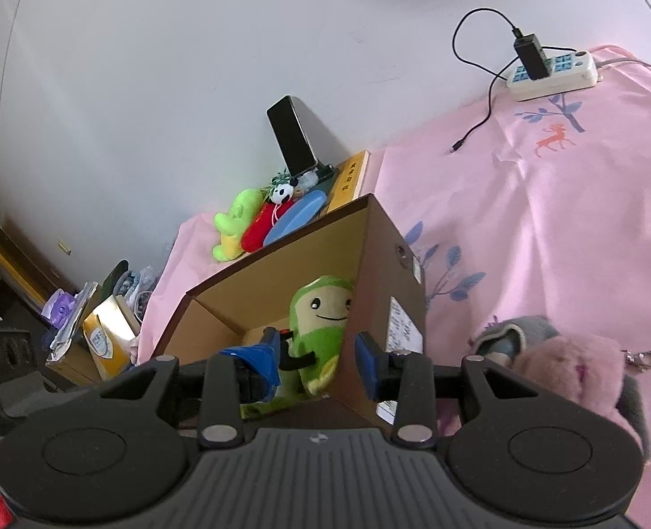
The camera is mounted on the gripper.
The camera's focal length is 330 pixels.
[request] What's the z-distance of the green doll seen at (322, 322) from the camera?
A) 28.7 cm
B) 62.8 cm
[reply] A
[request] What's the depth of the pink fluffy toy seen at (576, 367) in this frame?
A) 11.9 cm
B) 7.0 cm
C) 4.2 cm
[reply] A
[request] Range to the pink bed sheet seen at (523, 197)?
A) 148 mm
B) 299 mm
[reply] B
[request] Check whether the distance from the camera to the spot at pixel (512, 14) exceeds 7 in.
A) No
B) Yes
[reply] B
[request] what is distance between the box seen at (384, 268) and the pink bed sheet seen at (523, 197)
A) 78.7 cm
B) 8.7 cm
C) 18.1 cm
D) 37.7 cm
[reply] C
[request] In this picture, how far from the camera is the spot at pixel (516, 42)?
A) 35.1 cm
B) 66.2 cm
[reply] A
